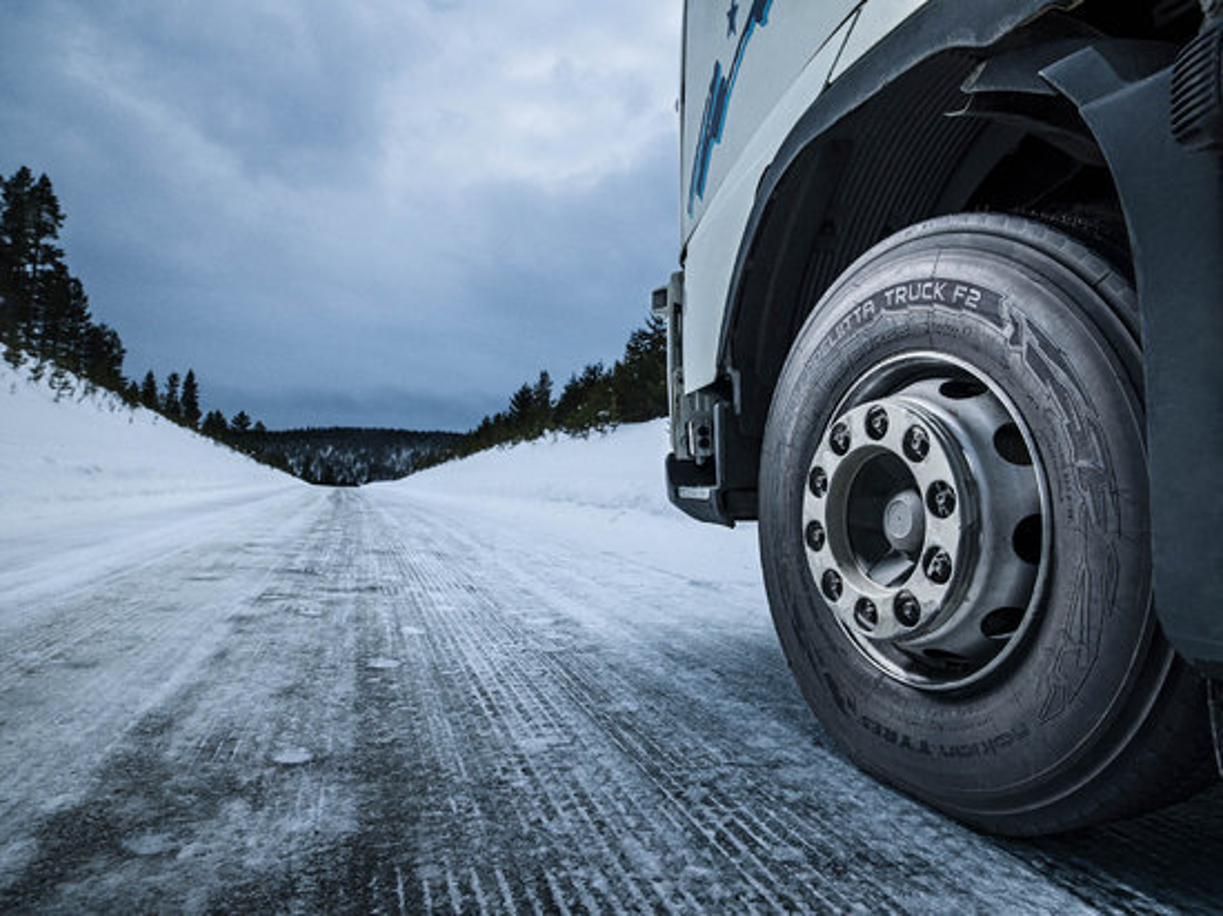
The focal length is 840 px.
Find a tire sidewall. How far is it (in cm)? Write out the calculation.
Location: (1081, 501)
Edge pixels: (957, 234), (997, 808)
Size in the image = sqrt((997 - 957)^2 + (808 - 234)^2) = 575 px
Real size: about 100.0 cm
Distance = focal length * real size / size in the image = 840 * 100.0 / 575 = 146.1 cm
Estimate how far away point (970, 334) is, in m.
1.503
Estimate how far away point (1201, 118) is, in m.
1.350
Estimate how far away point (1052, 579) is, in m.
1.442
